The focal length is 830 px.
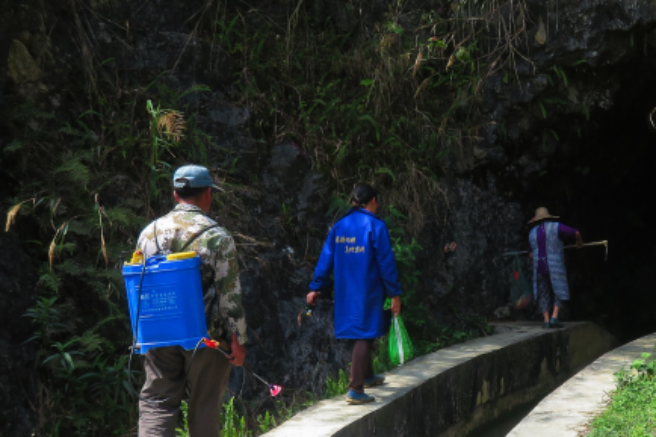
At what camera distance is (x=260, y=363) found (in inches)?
330

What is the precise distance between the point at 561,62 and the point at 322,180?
3.40 metres

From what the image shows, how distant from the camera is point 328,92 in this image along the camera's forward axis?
31.4 feet

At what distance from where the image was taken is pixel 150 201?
27.0ft

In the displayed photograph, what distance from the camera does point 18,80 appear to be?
8041 mm

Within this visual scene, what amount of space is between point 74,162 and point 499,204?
18.2ft

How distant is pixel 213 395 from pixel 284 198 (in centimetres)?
485

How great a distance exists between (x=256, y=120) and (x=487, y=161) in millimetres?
3110

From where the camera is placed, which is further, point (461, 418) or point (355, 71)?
point (355, 71)

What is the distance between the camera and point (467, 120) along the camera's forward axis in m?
10.3

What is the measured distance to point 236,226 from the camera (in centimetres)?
865

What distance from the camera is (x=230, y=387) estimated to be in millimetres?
7975

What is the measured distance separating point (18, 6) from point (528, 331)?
641 centimetres

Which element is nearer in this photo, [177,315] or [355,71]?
[177,315]

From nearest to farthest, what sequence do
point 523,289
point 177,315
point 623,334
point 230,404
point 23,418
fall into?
point 177,315 < point 230,404 < point 23,418 < point 523,289 < point 623,334

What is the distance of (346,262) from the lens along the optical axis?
20.8 ft

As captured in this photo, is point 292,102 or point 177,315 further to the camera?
point 292,102

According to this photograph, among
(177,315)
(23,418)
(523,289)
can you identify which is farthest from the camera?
(523,289)

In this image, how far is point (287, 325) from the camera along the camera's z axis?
342 inches

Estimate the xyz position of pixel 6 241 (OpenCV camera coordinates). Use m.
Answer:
(-2.71, 0.21, 7.52)

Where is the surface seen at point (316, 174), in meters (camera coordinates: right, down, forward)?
(-0.10, -0.48, 9.33)

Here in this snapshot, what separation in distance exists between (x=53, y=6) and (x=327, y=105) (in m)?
2.88

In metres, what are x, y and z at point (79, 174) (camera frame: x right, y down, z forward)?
(-2.17, -0.38, 7.77)
